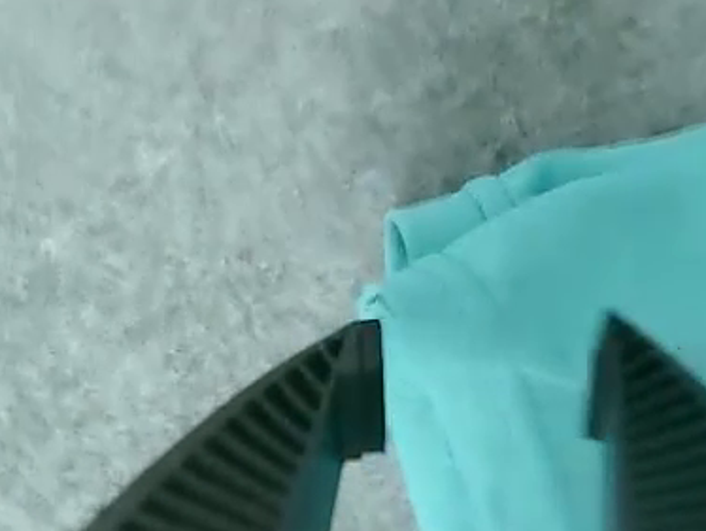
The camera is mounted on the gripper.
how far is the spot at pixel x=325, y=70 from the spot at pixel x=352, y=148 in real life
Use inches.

0.8 inches

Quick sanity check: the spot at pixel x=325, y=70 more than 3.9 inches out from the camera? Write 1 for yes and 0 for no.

1

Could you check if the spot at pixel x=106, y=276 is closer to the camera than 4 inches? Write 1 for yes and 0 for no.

0

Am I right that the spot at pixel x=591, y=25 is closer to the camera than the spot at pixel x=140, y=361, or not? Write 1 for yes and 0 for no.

1

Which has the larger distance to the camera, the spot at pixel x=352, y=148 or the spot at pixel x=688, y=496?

The spot at pixel x=352, y=148

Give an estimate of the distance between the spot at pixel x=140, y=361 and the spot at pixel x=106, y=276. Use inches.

0.9 inches

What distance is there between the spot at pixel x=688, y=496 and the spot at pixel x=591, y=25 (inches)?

5.5 inches

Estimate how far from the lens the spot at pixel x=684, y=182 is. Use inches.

7.1 inches

